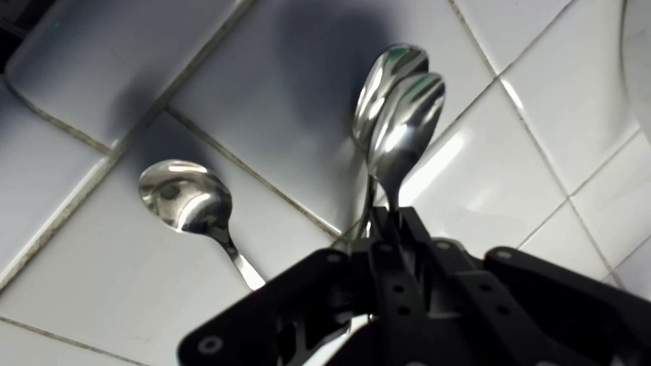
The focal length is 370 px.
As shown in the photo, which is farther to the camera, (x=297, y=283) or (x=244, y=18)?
(x=244, y=18)

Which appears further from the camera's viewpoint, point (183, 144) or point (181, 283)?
point (181, 283)

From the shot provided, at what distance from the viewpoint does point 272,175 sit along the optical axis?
0.545 ft

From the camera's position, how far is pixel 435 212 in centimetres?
21.1

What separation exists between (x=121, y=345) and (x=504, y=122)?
0.733ft

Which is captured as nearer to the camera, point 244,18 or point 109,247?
point 244,18

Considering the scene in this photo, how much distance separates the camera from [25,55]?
0.402 ft

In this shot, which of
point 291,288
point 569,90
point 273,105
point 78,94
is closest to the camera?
point 291,288

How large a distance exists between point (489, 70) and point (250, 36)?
0.116m

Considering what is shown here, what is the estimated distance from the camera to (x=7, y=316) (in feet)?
0.503

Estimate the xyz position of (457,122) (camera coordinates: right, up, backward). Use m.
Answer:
(0.066, 0.032, -0.190)

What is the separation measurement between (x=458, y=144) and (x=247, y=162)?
4.32 inches

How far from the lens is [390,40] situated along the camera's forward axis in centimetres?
15.8

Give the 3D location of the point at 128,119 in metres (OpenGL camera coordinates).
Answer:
(-0.073, 0.024, -0.136)

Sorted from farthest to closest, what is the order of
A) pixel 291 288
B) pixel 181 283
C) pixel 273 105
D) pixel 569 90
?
pixel 569 90
pixel 181 283
pixel 273 105
pixel 291 288

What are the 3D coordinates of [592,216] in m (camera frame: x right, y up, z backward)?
(0.186, -0.022, -0.263)

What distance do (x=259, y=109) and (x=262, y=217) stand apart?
5.1cm

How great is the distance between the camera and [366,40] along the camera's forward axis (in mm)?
155

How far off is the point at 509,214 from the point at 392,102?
136mm

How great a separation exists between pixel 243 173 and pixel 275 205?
0.022m

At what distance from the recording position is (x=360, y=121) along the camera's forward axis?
0.153m

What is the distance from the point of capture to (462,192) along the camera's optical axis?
0.211 meters

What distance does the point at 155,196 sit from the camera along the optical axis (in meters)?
0.133
